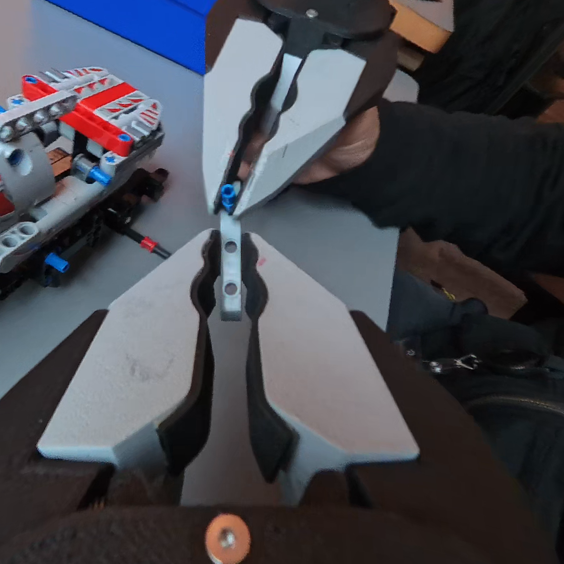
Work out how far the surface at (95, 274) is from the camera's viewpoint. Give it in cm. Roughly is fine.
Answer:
20 cm.
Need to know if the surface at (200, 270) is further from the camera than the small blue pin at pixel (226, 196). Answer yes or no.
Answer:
No.
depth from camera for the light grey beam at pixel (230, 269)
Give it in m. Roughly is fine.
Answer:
0.13 m.
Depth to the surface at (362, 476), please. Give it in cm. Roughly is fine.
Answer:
6 cm.
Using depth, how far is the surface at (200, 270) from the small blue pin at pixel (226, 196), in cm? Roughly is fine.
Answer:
4 cm.
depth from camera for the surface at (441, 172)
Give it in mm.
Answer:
314 mm.
